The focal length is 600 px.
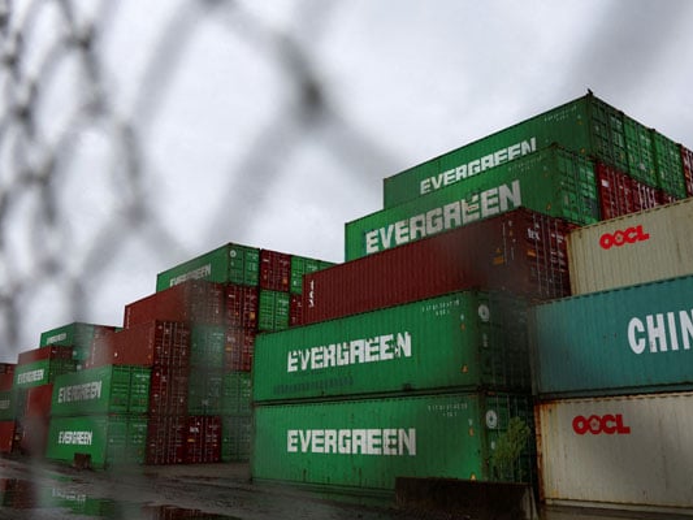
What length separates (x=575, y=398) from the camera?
57.2 feet

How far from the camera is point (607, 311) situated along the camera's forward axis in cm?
1693

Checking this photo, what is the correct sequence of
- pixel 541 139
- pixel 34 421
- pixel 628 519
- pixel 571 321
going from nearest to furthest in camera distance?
1. pixel 34 421
2. pixel 628 519
3. pixel 571 321
4. pixel 541 139

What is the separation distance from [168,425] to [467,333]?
26.7m

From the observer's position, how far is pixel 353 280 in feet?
80.3

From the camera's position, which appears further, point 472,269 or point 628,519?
point 472,269

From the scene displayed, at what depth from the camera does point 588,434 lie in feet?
55.2

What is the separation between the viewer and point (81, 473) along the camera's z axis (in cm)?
3274

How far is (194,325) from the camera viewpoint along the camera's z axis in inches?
133

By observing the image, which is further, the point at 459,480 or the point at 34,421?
the point at 459,480

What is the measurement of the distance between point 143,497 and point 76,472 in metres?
14.8

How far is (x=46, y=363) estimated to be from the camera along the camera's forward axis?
52.3 meters

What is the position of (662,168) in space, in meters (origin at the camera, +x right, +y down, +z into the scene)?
(14.38, -4.17, 27.18)

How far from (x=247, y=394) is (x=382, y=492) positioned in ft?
67.3

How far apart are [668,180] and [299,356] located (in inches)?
729

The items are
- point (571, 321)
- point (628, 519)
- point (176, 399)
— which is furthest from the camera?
point (176, 399)

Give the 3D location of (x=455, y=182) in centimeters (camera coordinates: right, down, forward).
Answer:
(460, -326, 2533)

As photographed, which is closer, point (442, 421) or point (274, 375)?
point (442, 421)

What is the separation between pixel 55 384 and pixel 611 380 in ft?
135

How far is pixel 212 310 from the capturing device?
3.73 meters

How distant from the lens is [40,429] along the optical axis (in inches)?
172

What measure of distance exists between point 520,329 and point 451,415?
3.81m

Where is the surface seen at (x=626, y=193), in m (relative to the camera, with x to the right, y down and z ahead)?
(11.71, -2.81, 25.04)
